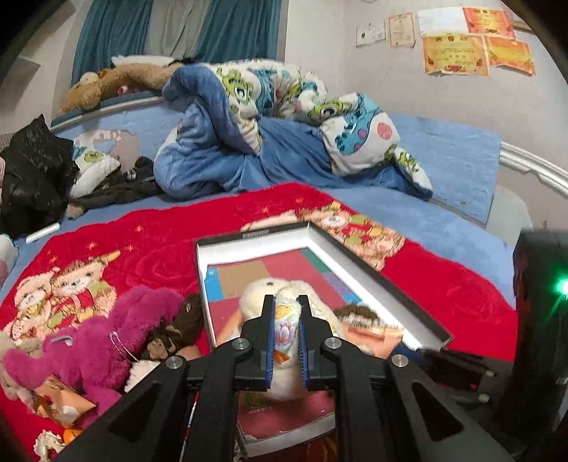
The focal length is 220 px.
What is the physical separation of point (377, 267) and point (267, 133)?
718mm

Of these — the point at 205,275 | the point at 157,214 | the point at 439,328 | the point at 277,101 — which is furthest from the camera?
the point at 277,101

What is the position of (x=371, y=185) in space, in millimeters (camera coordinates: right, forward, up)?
(389, 886, 260)

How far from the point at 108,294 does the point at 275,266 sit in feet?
0.90

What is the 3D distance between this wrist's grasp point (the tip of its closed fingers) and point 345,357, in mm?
66

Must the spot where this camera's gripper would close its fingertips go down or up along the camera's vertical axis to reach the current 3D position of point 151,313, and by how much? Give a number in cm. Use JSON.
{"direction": "down", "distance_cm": 3.6}

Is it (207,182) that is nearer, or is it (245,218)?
(245,218)

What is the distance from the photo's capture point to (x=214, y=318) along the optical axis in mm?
230

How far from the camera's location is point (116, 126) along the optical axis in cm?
77.6

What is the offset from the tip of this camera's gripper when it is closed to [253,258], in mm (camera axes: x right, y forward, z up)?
(-49, 216, 11)

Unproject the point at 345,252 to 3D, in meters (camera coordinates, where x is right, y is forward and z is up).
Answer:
(0.092, 0.319, -0.013)

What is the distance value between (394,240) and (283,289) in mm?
360

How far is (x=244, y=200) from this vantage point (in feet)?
2.02

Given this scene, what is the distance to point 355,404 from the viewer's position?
4.8cm

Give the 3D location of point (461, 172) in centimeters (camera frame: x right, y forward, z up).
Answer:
(78.4, 68.5, 31.6)

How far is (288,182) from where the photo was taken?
73.9 centimetres

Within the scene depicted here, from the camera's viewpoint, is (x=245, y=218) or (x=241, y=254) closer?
(x=241, y=254)

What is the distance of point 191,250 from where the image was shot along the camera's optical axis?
1.256ft

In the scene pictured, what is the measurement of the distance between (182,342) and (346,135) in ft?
2.92

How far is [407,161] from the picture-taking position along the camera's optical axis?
847 millimetres

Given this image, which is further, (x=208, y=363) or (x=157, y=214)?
(x=157, y=214)

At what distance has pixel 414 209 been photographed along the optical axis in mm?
642

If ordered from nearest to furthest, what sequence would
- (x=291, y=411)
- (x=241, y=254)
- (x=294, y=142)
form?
(x=291, y=411) → (x=241, y=254) → (x=294, y=142)

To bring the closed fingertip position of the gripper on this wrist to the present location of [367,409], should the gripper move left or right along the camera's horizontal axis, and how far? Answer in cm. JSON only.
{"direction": "right", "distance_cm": 2.4}

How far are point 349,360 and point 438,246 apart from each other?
48.3 centimetres

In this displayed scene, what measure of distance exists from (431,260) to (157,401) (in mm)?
431

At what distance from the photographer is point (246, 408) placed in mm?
139
